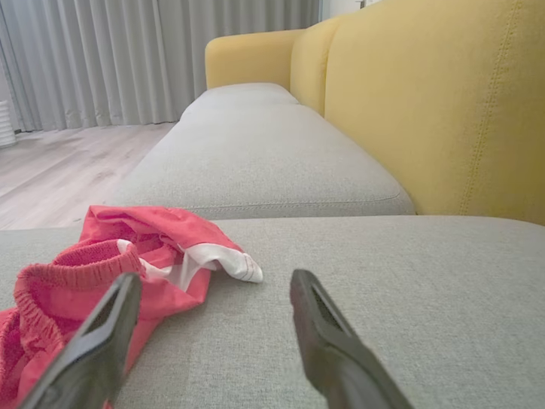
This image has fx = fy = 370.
Seen from the camera, of the spot at (328, 104) and the spot at (518, 375) the further one is the spot at (328, 104).
Relative to the camera, the spot at (474, 245) sits at a depth of 39.7 cm.
From the camera, the spot at (214, 25) is more distant than the spot at (512, 48) by 296.7 cm.
As the crow flies, the spot at (518, 375) to the spot at (474, 245) is 18.4 cm.
The spot at (424, 368) lies at roughly 23.1 cm from the camera.
The estimated depth of the spot at (172, 41) from the camera is 352.2 cm.
